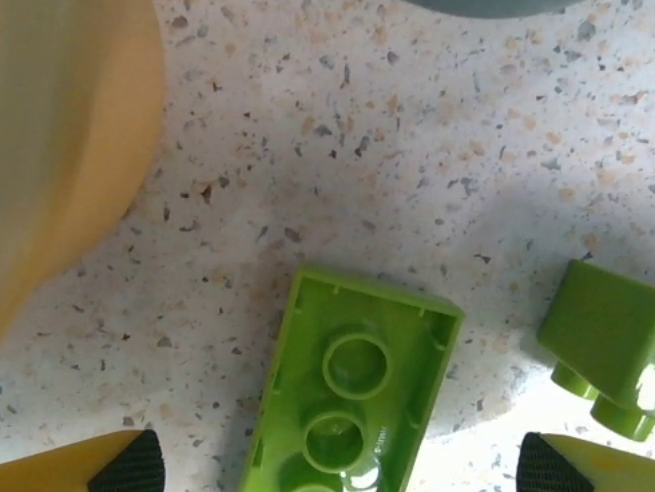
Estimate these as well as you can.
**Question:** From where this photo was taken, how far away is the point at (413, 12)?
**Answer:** roughly 3.9 in

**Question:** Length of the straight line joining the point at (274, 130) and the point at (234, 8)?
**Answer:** roughly 0.9 in

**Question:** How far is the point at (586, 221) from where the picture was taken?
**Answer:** roughly 4.2 in

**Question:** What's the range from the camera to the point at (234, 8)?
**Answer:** roughly 3.9 in

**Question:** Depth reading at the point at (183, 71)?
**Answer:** roughly 3.9 in

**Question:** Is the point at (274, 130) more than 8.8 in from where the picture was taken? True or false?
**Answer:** false

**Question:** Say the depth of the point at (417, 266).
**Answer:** roughly 4.2 in

